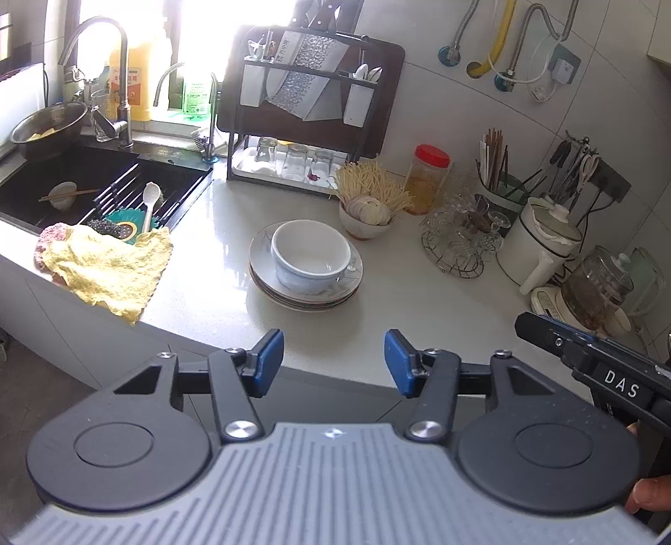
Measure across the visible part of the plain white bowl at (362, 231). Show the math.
Actual size ≈ 9.3 cm
Edges: (340, 218), (385, 231)
Size in pixels = √((385 − 340)² + (231 − 218)²) = 47 px
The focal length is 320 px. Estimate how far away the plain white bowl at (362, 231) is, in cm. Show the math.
Distance = focal length × actual size ÷ size in pixels = 320 × 9.3 ÷ 47 = 63.3 cm
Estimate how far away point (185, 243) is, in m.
0.530
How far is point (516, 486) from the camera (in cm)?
3.8
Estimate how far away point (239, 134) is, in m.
0.699
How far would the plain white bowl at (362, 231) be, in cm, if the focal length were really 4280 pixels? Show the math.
Distance = focal length × actual size ÷ size in pixels = 4280 × 9.3 ÷ 47 = 846.9 cm
